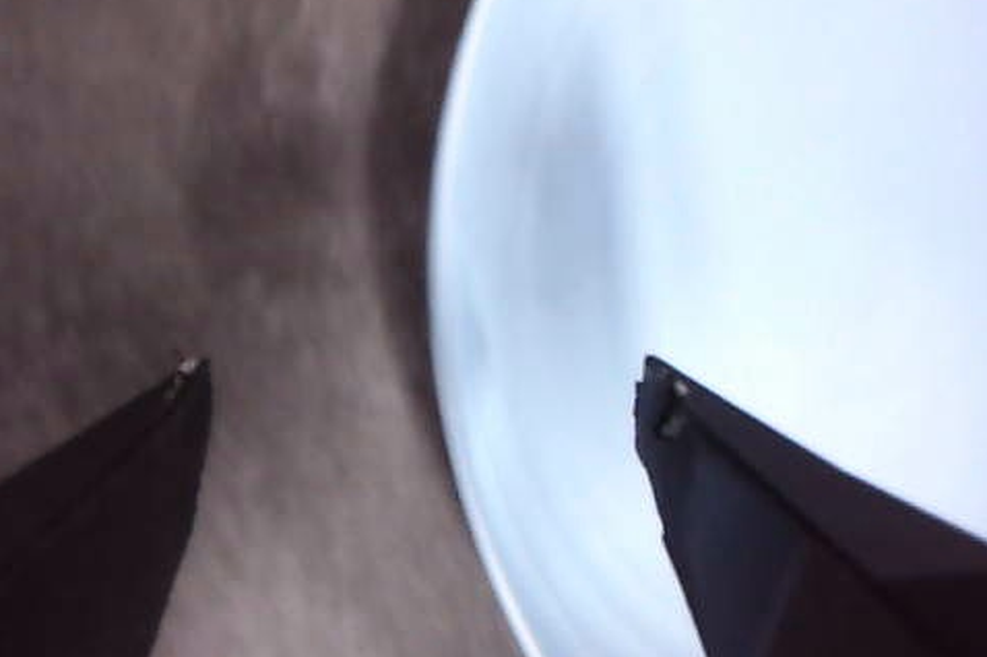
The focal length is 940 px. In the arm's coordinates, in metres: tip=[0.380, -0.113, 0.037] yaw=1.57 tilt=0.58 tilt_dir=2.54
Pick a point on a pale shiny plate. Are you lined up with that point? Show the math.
Pale shiny plate: pixel (754, 133)
Where the gripper would land: (376, 408)
Error right in the image: about 0.069 m
Error up in the image: about 0.047 m
Image right, in the arm's axes = (cos(yaw), sin(yaw)) = (cos(1.57), sin(1.57)) = (0.001, 1.000)
Image up, in the arm's axes = (-sin(yaw), cos(yaw)) = (-1.000, 0.001)
Move = error right * image right + error up * image up = 0.069 * (0.001, 1.000) + 0.047 * (-1.000, 0.001) = (-0.047, 0.069) m
Target = tip + move = (0.380, -0.113) + (-0.047, 0.069) = (0.333, -0.044) m
Length of the move = sqrt((-0.047)^2 + 0.069^2) = 0.083 m
Lined up (within 0.02 m)? 0.083 >= 0.02, so no
